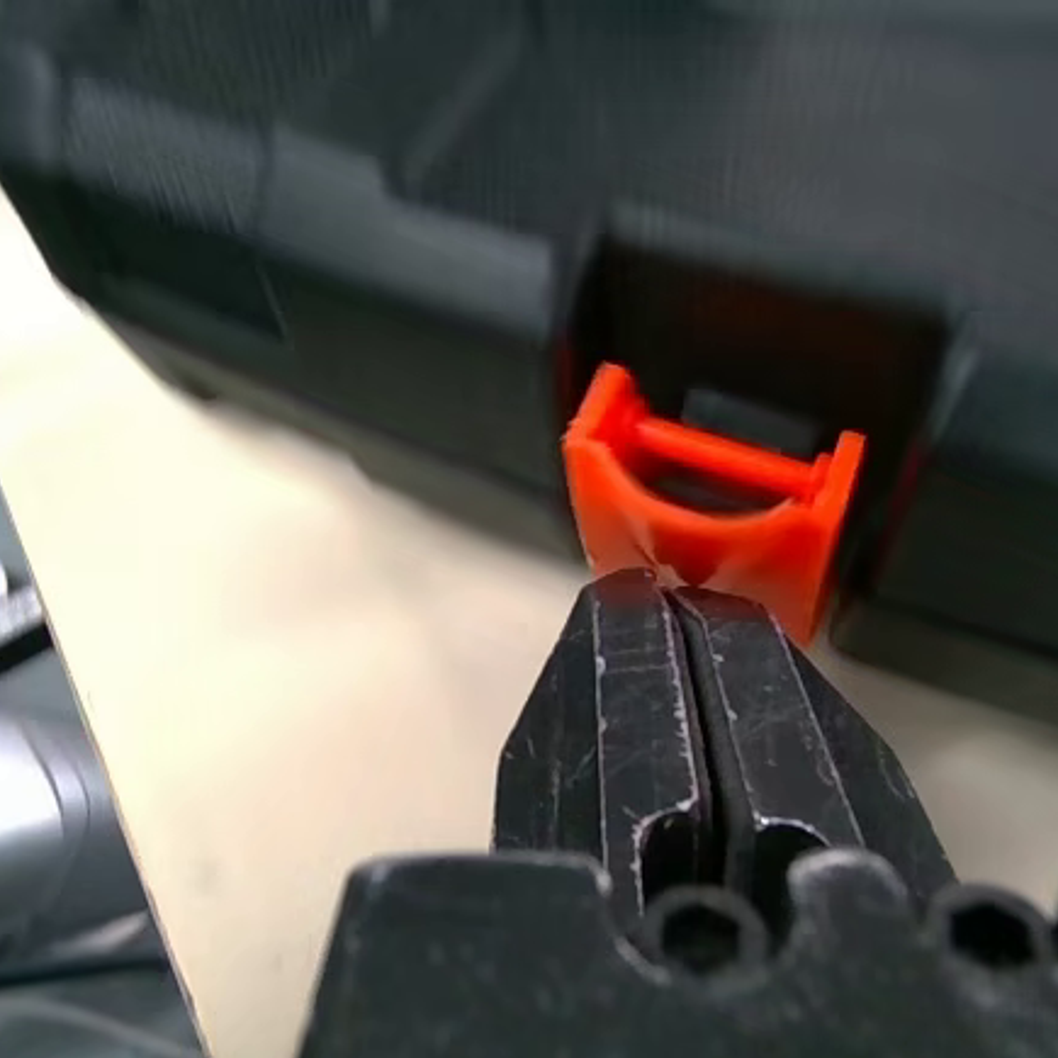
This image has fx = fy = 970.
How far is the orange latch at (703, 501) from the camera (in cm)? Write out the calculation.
Real span ≈ 2.7 cm
Edges: (565, 463), (837, 539)
Span in the image = sqrt((837 - 565)^2 + (539 - 463)^2) = 282 px
Distance = focal length * real span / span in the image = 970 * 2.7 / 282 = 9.3 cm
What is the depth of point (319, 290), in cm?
10.8
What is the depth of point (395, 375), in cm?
11.6
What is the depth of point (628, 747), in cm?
6.7
